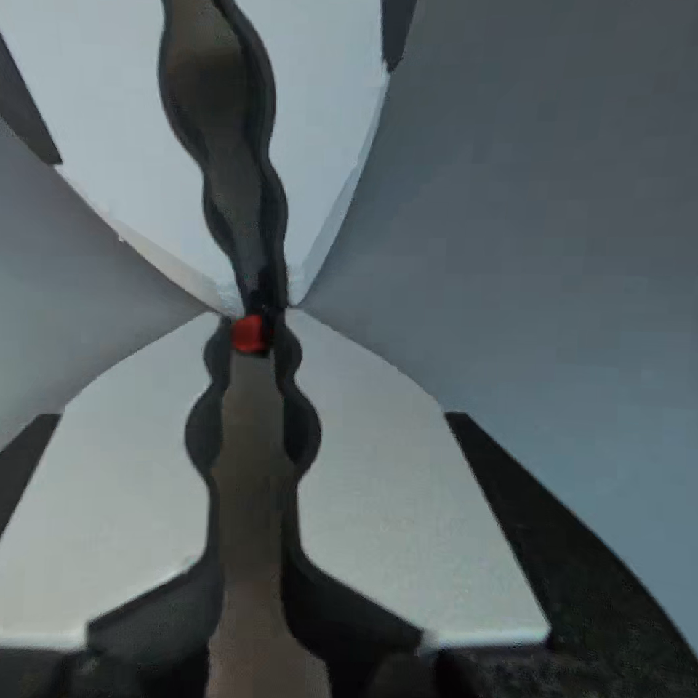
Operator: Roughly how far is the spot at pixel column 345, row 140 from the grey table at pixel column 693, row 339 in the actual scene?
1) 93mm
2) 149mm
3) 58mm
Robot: 1
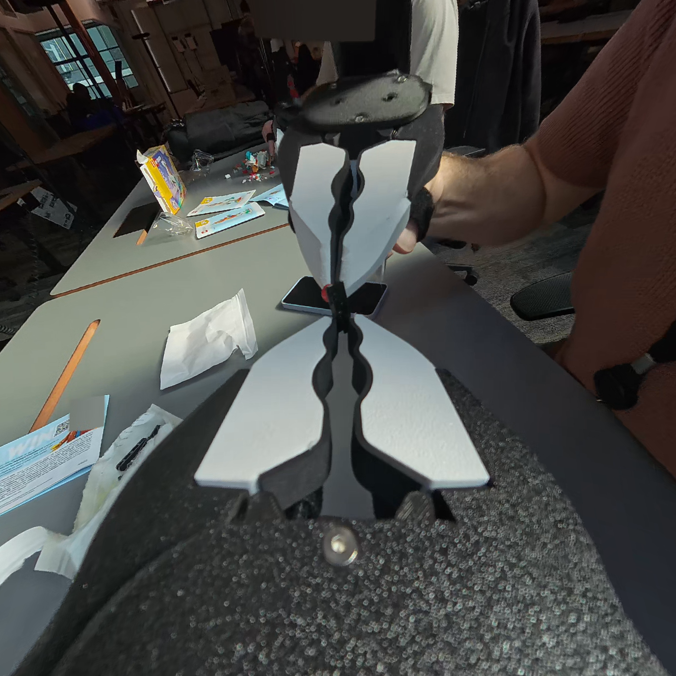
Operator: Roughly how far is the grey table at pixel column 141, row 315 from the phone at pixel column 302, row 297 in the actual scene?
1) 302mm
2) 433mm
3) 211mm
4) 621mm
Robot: 1
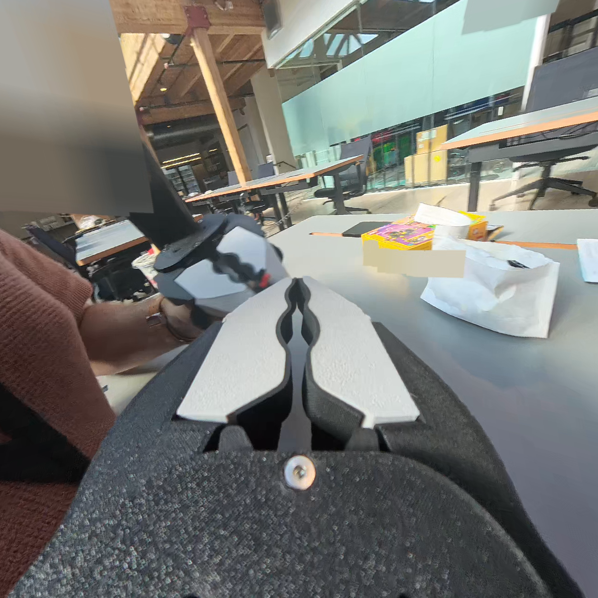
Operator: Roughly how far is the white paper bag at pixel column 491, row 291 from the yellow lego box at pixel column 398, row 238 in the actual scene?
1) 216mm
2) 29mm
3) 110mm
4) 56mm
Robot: 1
